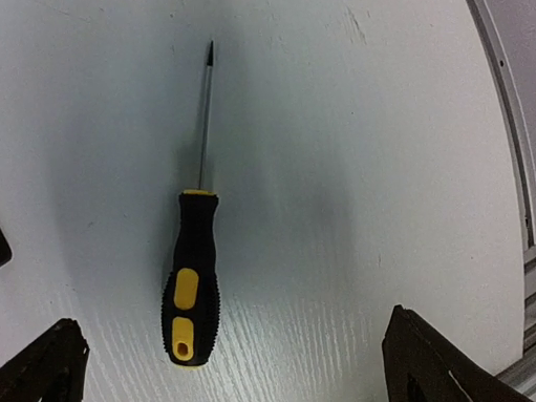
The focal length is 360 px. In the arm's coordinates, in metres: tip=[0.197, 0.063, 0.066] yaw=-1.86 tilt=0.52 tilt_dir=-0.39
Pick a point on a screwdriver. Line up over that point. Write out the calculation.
Screwdriver: at (191, 297)
Spot straight below the gripper: (222, 274)
Gap right in the picture ≈ -0.015 m
Gap up in the picture ≈ -0.003 m
Picture right, in the arm's axes = (cos(yaw), sin(yaw)) = (cos(-1.86), sin(-1.86)) = (-0.285, -0.958)
Picture up, in the arm's axes = (-sin(yaw), cos(yaw)) = (0.958, -0.285)
Move = gap right · picture right + gap up · picture up = -0.015 · (-0.285, -0.958) + (-0.003) · (0.958, -0.285) = (0.001, 0.015) m
Goal = tip + move = (0.197, 0.063) + (0.001, 0.015) = (0.198, 0.078) m
Length of the move = √(0.001² + 0.015²) = 0.015 m
Already lined up (within 0.02 m)? 0.015 < 0.02, so yes
